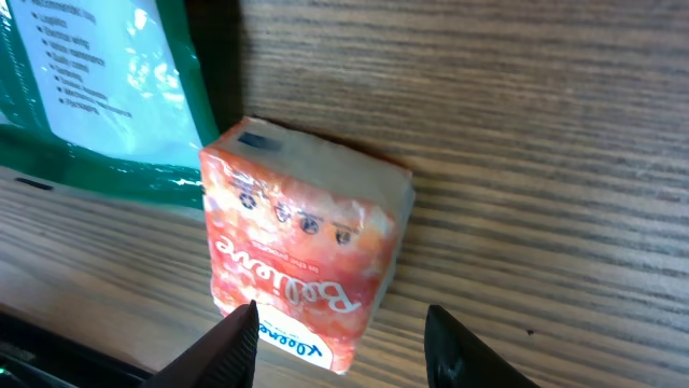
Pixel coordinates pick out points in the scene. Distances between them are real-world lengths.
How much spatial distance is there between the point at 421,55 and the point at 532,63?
23 mm

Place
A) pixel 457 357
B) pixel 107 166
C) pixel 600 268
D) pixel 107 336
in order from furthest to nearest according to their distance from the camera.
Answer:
1. pixel 107 336
2. pixel 107 166
3. pixel 600 268
4. pixel 457 357

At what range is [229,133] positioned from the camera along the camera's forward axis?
0.097 m

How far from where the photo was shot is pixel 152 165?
0.119 metres

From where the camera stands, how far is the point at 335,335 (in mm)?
108

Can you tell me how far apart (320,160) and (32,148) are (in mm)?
119

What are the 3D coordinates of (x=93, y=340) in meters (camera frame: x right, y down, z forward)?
(-0.199, 0.118, 0.277)

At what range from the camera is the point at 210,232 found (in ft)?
0.341

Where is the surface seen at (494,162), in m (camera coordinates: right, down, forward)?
(0.039, -0.008, 0.088)

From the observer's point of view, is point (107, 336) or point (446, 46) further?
point (107, 336)

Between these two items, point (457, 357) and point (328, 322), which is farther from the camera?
point (328, 322)

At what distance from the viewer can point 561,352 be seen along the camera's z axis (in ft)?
0.379

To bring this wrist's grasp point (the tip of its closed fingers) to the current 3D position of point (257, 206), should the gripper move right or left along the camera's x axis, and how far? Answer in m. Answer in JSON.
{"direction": "left", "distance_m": 0.021}

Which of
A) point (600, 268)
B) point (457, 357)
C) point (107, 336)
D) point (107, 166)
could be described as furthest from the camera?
point (107, 336)

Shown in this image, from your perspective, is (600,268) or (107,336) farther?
(107,336)

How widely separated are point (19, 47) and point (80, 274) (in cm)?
16.0

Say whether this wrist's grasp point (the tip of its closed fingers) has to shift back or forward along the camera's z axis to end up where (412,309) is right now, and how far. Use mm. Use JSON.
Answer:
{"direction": "forward", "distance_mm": 34}

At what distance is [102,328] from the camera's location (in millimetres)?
256

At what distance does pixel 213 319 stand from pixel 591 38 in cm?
19.4

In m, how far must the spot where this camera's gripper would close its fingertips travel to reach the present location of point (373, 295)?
0.011

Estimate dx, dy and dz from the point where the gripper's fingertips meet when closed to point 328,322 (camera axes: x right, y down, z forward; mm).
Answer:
(-3, 4, 10)

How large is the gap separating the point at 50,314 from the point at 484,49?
36.1 cm

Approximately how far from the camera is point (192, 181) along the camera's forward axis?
0.121 m

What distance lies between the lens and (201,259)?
0.522 feet

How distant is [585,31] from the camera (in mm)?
68

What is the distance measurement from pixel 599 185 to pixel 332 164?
0.065 m

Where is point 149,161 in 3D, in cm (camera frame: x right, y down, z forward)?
(-6.5, -1.1, 11.7)
